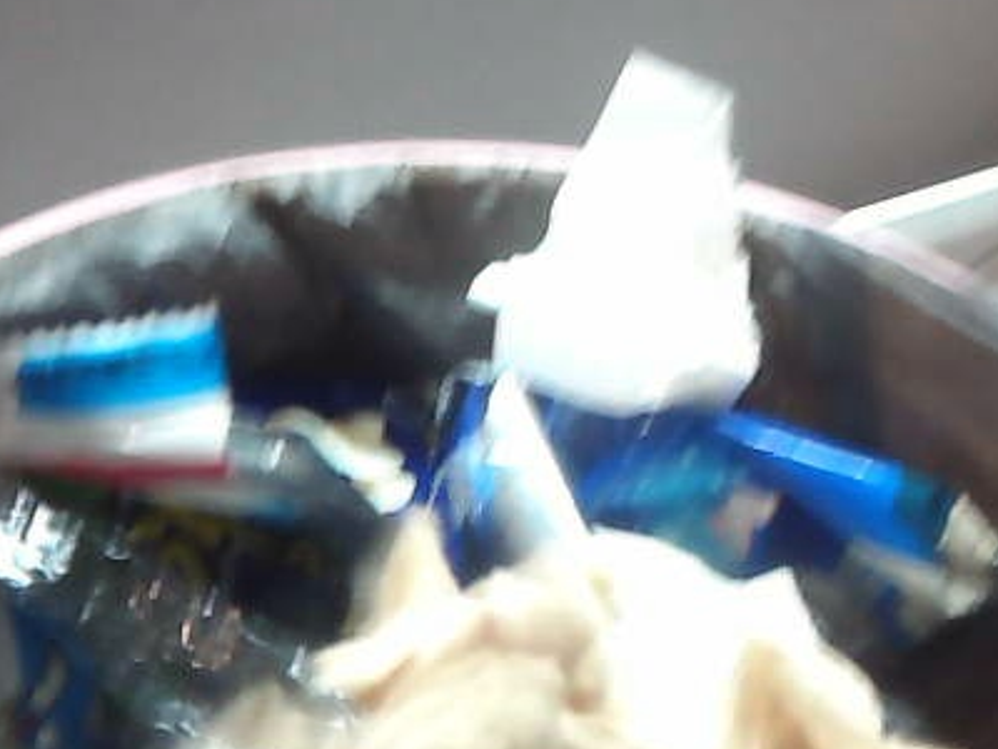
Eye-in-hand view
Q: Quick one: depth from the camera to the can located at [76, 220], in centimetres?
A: 23.0 centimetres.
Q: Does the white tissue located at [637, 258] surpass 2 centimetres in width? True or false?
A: True.
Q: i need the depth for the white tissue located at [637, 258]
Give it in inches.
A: 9.2 inches.
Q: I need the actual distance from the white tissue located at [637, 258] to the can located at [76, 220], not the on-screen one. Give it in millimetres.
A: 115 millimetres.
